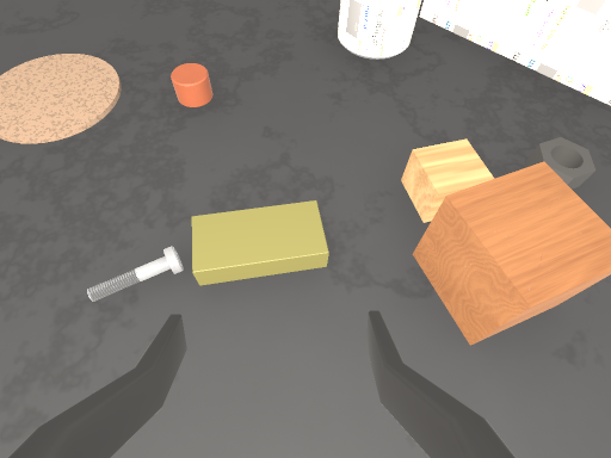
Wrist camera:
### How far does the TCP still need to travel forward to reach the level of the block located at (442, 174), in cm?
About 9.8 centimeters, forward only.

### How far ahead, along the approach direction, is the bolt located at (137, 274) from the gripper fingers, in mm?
That'd be 63 millimeters.

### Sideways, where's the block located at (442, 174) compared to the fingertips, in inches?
From here, 3.6 inches to the right.

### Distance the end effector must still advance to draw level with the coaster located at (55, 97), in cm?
Something like 18.9 centimeters.

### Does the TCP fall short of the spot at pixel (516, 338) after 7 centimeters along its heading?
no

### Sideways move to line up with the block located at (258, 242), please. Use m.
Roughly 0.014 meters to the left for the block located at (258, 242).

